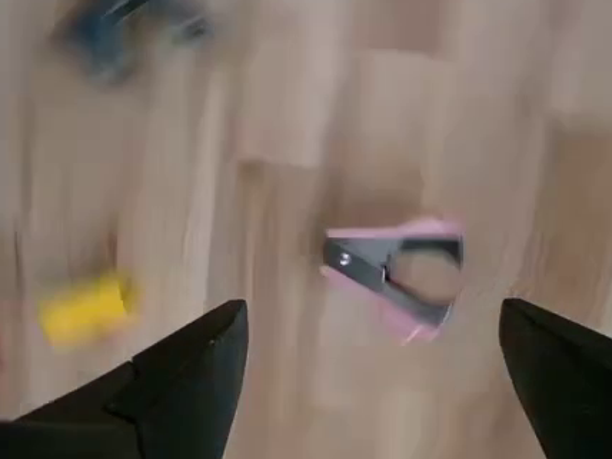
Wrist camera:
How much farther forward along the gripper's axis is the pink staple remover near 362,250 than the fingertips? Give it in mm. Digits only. 89
